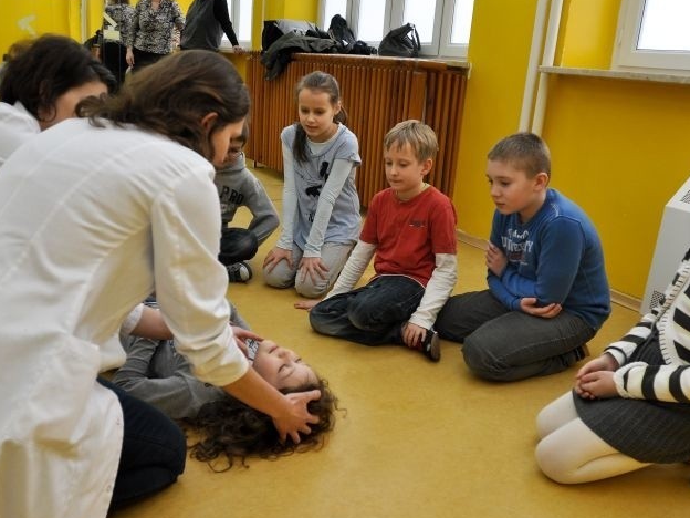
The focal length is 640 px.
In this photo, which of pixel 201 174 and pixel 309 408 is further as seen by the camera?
pixel 309 408

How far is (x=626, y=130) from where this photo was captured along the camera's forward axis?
8.69ft

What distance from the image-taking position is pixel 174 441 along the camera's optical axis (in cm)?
132

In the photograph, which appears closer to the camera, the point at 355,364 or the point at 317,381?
the point at 317,381

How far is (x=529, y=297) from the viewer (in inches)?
78.7

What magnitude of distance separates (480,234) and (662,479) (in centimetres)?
203

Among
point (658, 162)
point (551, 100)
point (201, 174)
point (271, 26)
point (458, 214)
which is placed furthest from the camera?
point (271, 26)

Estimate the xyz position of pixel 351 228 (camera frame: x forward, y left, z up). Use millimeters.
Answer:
(2823, -28, 134)

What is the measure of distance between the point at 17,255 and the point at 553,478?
3.99 feet

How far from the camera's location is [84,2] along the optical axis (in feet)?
16.8

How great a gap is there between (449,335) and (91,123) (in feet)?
4.97

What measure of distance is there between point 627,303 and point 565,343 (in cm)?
87

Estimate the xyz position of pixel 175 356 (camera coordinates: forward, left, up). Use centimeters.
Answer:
(172, 45, -26)

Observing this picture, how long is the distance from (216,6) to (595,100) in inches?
119

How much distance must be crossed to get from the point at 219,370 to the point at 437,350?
3.64 feet

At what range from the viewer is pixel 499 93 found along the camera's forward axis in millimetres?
3183

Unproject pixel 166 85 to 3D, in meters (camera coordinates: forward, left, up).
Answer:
(1.07, 0.29, 0.29)

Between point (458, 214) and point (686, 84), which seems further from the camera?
point (458, 214)

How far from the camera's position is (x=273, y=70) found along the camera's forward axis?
4.95m

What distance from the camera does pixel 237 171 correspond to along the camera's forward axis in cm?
279

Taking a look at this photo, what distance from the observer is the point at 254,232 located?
9.36 feet

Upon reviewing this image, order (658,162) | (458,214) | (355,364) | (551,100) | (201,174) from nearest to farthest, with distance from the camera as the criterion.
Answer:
(201,174) → (355,364) → (658,162) → (551,100) → (458,214)

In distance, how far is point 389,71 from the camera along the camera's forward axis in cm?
382
